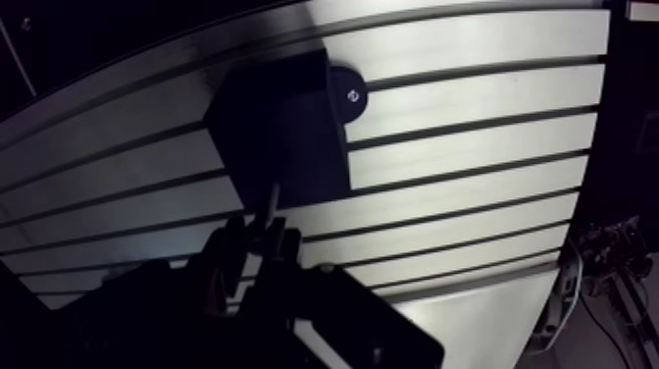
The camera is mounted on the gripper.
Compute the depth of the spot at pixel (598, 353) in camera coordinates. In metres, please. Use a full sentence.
From the viewpoint of this photo, the spot at pixel (598, 353) is 1.539 metres away.
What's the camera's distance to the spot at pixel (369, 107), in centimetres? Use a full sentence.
In camera coordinates, the spot at pixel (369, 107) has a depth of 28.3 centimetres.
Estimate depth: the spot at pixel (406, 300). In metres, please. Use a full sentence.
The camera sees the spot at pixel (406, 300) at a depth of 0.444 metres.
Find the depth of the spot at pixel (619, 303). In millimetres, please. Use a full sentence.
Relative to the camera, the spot at pixel (619, 303) sits at a depth of 1544 millimetres.
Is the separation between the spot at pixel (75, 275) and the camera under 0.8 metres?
Yes.
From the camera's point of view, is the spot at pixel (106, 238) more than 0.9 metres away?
No.
